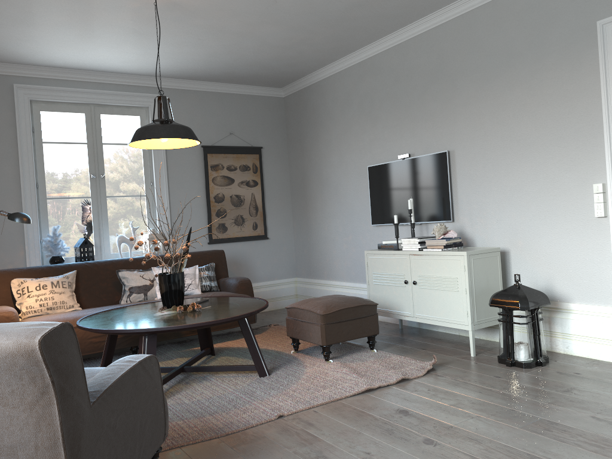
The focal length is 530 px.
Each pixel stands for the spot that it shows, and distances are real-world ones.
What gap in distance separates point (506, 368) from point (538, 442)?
1.16 m

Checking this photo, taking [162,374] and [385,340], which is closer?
[162,374]

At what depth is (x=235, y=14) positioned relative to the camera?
422 centimetres

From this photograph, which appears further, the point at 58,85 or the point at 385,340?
the point at 58,85

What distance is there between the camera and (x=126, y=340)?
427cm

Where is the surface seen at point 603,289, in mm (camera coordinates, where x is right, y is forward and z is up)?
(1968, 3502, -420)

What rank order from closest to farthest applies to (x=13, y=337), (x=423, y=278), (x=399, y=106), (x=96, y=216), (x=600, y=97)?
(x=13, y=337), (x=600, y=97), (x=423, y=278), (x=399, y=106), (x=96, y=216)

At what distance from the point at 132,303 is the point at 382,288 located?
217 centimetres

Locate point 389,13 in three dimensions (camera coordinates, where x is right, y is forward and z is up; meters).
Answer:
(0.70, 4.43, 1.78)

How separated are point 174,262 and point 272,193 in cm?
299

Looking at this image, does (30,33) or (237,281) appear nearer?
(30,33)

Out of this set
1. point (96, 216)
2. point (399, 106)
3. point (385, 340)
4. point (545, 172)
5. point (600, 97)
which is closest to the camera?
point (600, 97)

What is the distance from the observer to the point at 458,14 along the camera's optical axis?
171 inches

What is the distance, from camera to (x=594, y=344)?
3536 millimetres

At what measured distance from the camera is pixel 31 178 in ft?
16.9

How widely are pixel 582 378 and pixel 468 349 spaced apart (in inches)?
37.1

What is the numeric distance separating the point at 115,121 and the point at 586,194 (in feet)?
14.8

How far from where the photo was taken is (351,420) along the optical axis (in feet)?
9.05

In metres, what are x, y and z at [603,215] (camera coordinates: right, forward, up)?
(1.93, 3.43, 0.07)

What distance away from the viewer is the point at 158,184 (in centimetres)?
581

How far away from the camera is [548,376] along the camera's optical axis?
325 cm

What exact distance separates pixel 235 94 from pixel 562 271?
13.7 ft

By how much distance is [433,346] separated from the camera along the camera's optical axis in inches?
165
